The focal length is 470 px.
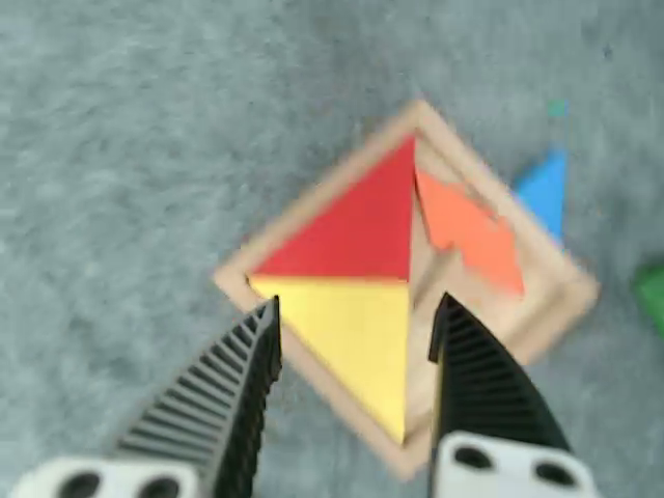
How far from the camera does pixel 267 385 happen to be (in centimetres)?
10.7

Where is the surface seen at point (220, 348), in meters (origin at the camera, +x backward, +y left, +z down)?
(-0.102, 0.022, 0.023)

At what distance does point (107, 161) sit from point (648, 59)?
0.23 metres

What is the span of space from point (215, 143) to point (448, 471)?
0.499 feet

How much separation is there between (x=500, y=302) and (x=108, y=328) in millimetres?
161

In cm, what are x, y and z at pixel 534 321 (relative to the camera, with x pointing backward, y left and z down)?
(-19.8, -8.9, 3.2)

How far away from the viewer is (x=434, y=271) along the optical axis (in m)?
0.19

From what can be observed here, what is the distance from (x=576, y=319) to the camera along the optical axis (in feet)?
0.66

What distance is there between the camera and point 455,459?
0.07 m

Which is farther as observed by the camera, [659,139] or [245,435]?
[659,139]

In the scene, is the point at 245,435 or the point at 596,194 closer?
the point at 245,435

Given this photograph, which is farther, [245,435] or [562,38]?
[562,38]

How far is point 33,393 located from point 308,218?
133mm

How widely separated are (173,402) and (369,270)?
113 mm

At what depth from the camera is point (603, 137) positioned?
197mm

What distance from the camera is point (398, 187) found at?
186mm

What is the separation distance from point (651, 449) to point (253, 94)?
229 mm

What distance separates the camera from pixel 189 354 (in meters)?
0.19

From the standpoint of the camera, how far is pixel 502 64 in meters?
0.19

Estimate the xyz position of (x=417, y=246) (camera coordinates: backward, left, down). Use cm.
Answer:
(-19.2, -3.9, 0.1)

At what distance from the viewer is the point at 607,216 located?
0.655ft
